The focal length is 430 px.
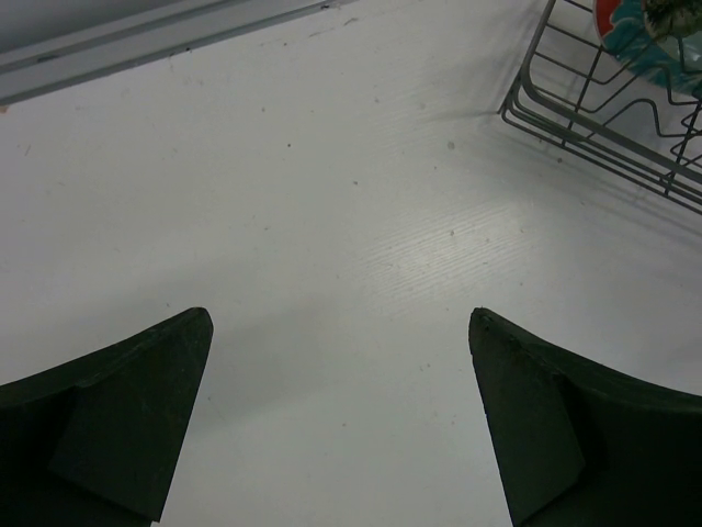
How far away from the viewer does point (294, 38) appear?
392 mm

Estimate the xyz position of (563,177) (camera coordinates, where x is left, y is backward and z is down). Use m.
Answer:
(-0.200, -0.408, -0.088)

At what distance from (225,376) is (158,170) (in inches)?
7.56

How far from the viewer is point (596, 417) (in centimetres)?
7.2

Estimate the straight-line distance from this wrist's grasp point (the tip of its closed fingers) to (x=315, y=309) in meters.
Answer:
0.241

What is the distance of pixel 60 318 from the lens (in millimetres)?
371

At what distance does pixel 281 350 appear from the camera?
0.385m

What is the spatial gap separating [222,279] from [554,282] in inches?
12.14

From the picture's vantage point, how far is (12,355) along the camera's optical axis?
1.208ft

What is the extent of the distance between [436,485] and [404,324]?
15.2cm

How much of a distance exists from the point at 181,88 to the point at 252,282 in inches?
7.34

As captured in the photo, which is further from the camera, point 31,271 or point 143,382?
point 31,271

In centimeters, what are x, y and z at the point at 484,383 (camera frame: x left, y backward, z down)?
(-4.0, -13.2, 3.5)

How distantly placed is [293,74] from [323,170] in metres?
0.093

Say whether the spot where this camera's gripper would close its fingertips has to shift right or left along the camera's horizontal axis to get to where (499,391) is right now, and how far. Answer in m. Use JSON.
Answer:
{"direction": "right", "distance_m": 0.046}

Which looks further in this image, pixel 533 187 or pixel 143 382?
pixel 533 187

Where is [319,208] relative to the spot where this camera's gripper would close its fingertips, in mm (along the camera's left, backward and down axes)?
(25, -241, -72)

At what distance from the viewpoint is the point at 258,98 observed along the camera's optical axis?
38.8 centimetres

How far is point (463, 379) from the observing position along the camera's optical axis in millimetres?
397

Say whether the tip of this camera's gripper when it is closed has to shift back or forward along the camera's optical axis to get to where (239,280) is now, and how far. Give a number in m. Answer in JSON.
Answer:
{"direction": "forward", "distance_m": 0.232}

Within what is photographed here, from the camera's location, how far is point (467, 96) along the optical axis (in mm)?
403

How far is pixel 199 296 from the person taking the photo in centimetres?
37.7

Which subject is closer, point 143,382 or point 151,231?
point 143,382

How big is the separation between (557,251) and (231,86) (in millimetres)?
340

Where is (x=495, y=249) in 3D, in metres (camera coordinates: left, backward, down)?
(-0.133, -0.402, -0.019)
